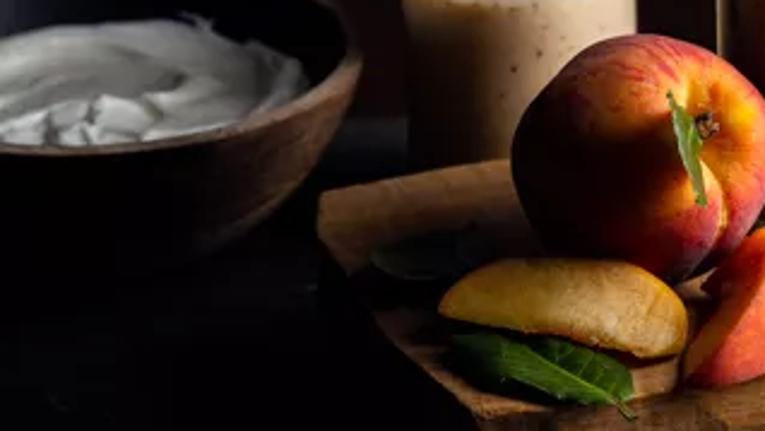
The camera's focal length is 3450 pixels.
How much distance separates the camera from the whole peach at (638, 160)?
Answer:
Estimated at 84.1 cm.
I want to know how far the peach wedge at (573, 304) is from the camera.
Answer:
The peach wedge at (573, 304) sits about 83.7 cm away.
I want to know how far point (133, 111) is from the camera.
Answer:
I'd say 95.5 cm.
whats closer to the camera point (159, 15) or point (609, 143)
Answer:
Point (609, 143) sits closer.
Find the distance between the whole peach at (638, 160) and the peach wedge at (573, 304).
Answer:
Straight line: 3.8 cm.
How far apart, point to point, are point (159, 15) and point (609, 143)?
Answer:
About 22.7 cm, straight-line.
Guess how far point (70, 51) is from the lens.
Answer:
It's 100.5 cm away.
